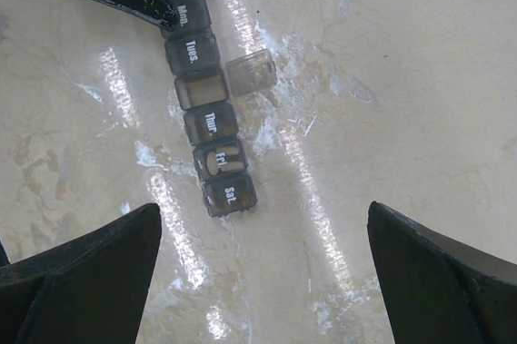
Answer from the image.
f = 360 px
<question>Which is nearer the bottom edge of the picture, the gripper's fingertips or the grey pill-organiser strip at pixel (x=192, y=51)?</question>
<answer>The gripper's fingertips are nearer the bottom of the picture than the grey pill-organiser strip at pixel (x=192, y=51).</answer>
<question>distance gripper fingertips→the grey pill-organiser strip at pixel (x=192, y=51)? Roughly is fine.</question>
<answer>It's 17 cm.</answer>
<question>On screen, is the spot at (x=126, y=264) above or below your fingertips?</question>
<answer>The spot at (x=126, y=264) appears below the fingertips in the image.</answer>
